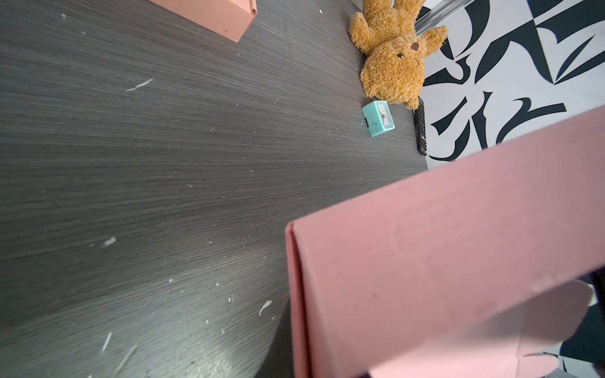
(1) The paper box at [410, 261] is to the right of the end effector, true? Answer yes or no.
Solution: Yes.
